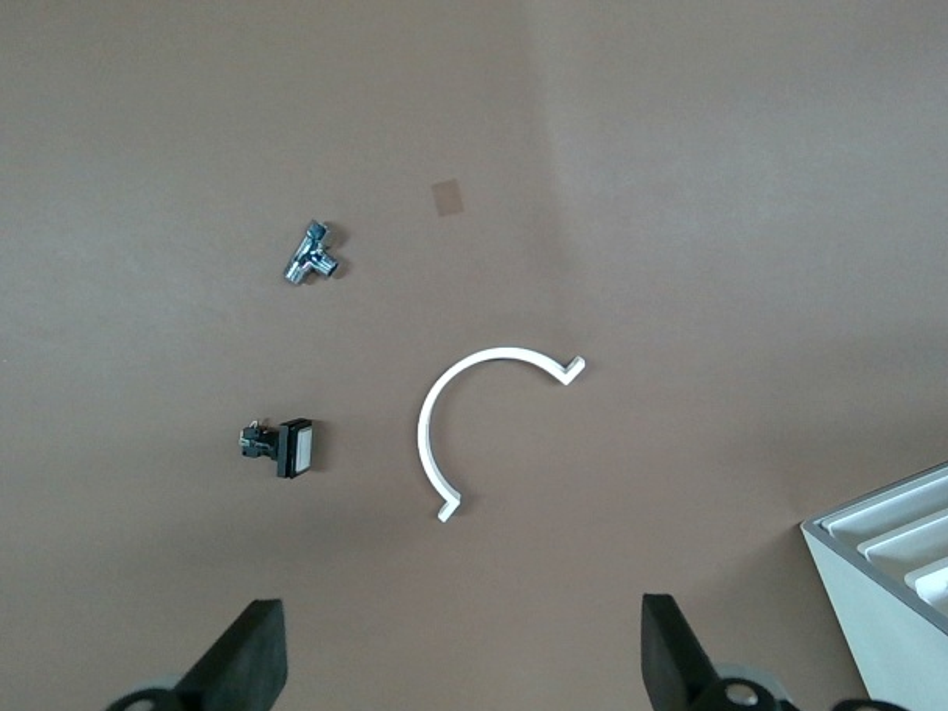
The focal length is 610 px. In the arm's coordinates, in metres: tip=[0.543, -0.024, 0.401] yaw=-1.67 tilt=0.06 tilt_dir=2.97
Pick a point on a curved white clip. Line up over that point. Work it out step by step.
Curved white clip: at (521, 354)
Going straight down, the gripper lands at: (494, 385)
Offset right in the picture ≈ 0.025 m
Offset up in the picture ≈ 0.029 m
Picture right, in the arm's axes = (cos(yaw), sin(yaw)) = (cos(-1.67), sin(-1.67)) = (-0.099, -0.995)
Picture up, in the arm's axes = (-sin(yaw), cos(yaw)) = (0.995, -0.099)
Move = offset right · picture right + offset up · picture up = 0.025 · (-0.099, -0.995) + 0.029 · (0.995, -0.099) = (0.026, -0.028) m
New position = tip + move = (0.543, -0.024) + (0.026, -0.028) = (0.569, -0.052) m
Distance to move = √(0.026² + (-0.028)²) = 0.038 m
Already lined up (within 0.02 m)? 0.038 ≥ 0.02, so no
